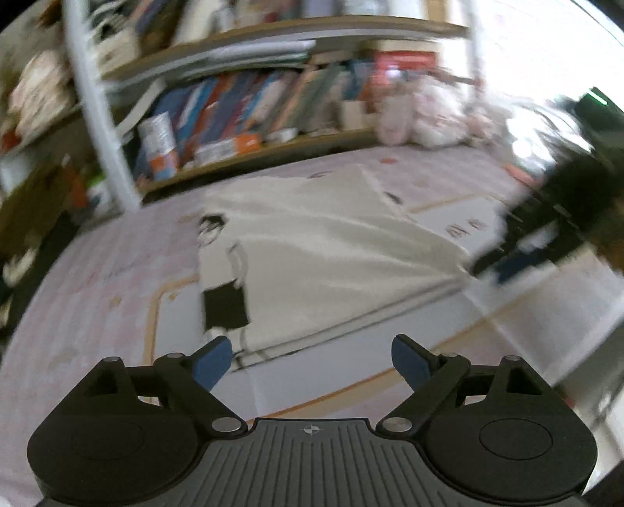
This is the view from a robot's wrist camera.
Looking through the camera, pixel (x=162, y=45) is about 0.439 m away.
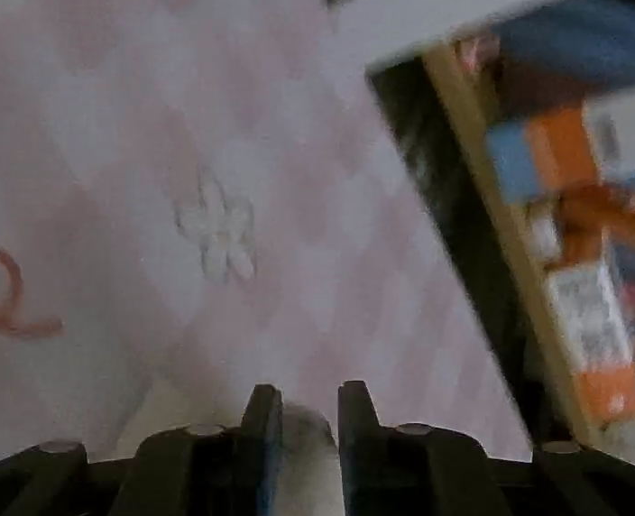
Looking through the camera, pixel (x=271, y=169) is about 0.257 m away.
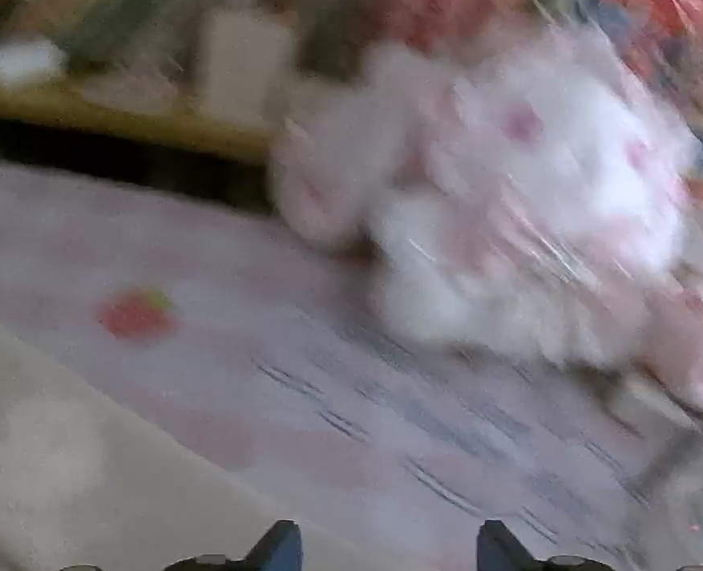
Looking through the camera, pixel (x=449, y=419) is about 0.274 m away.
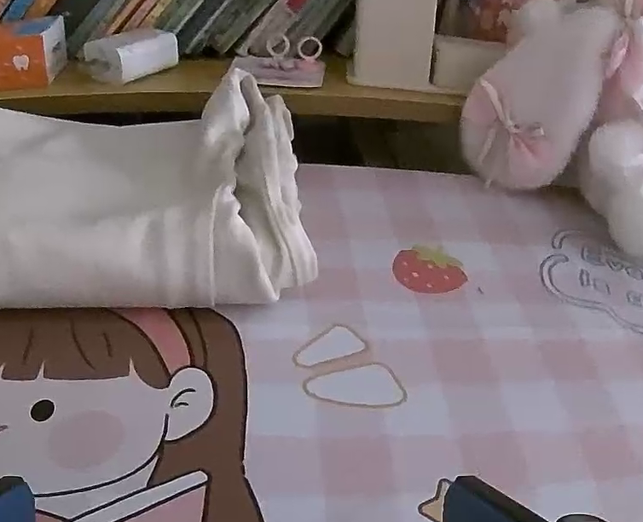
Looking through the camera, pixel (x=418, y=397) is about 0.245 m away.
